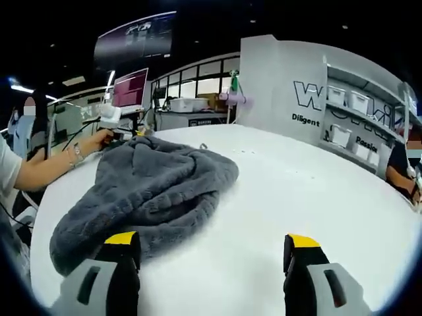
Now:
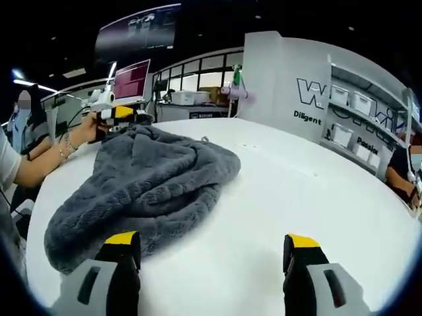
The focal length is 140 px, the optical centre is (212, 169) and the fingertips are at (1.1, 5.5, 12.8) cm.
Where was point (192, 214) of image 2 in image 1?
[191, 220]
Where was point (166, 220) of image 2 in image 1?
[167, 226]
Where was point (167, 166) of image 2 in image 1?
[166, 175]
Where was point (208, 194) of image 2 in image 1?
[206, 201]
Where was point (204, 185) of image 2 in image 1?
[203, 193]
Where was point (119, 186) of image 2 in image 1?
[121, 195]
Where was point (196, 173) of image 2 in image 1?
[195, 182]
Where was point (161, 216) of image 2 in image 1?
[162, 223]
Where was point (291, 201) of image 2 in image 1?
[289, 204]
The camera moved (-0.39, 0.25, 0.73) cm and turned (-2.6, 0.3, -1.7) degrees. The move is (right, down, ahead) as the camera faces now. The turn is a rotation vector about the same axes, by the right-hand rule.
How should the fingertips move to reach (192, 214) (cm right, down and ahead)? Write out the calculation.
In image 1: (191, 220)
Lens distortion: small
Corrected for the turn = (191, 220) rotated by (2.6, -0.3, 1.7) degrees = (189, 212)
Shift in x = 189 − 192 = -3 px, too small to triangulate
Estimated depth ≈ 15.2 cm
Right of the camera ≈ -2.3 cm
Down from the camera ≈ 5.2 cm
Offset = (right, down, depth) − fingertips = (-2.3, 5.2, 15.2) − (1.1, 5.5, 12.8) = (-3.4, -0.3, 2.4) cm
Between the fingers? no
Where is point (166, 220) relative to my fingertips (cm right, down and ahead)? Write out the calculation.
In image 1: (167, 226)
Lens distortion: small
Corrected for the turn = (167, 226) rotated by (2.6, -0.3, 1.7) degrees = (165, 217)
Shift in y = 217 − 220 = -3 px, too small to triangulate
Estimated depth ≈ 13.7 cm
Right of the camera ≈ -4.9 cm
Down from the camera ≈ 5.5 cm
Offset = (right, down, depth) − fingertips = (-4.9, 5.5, 13.7) − (1.1, 5.5, 12.8) = (-6.0, 0.0, 0.9) cm
Between the fingers? no
